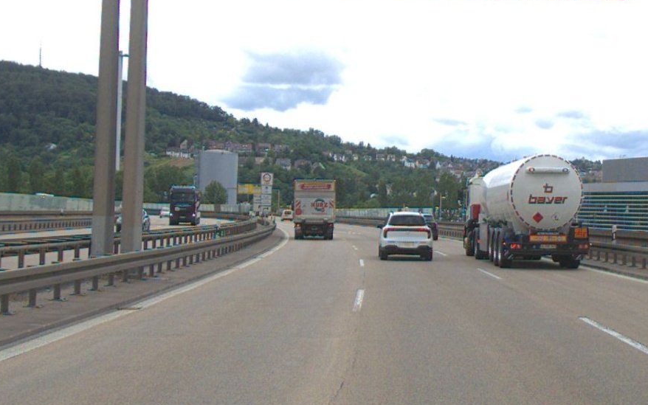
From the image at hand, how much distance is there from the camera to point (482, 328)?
53.4 feet

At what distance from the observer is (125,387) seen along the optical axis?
423 inches

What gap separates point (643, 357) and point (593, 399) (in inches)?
129

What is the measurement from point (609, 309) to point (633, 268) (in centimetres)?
1539

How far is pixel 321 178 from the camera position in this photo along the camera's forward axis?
72.4 meters

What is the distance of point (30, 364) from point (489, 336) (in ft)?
19.4

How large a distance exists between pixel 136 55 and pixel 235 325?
11373 millimetres

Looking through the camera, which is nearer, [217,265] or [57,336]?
[57,336]

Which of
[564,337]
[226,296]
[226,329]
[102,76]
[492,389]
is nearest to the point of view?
[492,389]

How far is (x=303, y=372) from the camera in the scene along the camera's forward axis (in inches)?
458

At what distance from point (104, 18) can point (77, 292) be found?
24.4 feet

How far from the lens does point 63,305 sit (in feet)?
61.7

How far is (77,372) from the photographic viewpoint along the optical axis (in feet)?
38.3

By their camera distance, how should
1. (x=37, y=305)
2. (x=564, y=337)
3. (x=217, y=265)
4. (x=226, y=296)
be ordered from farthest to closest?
(x=217, y=265) > (x=226, y=296) > (x=37, y=305) > (x=564, y=337)

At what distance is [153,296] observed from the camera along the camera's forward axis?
74.7 feet

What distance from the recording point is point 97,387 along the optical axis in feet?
35.1

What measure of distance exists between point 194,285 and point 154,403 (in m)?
16.4

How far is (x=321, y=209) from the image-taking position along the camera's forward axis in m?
72.3

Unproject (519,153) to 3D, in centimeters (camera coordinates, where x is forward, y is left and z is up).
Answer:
(3535, -586, 140)

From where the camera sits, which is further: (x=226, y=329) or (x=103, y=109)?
(x=103, y=109)

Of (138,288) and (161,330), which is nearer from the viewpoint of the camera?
(161,330)

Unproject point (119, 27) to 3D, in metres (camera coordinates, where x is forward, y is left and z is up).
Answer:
(27.05, 4.59, 3.75)

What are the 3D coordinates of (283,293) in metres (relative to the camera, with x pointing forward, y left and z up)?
(23.88, 0.81, -1.73)
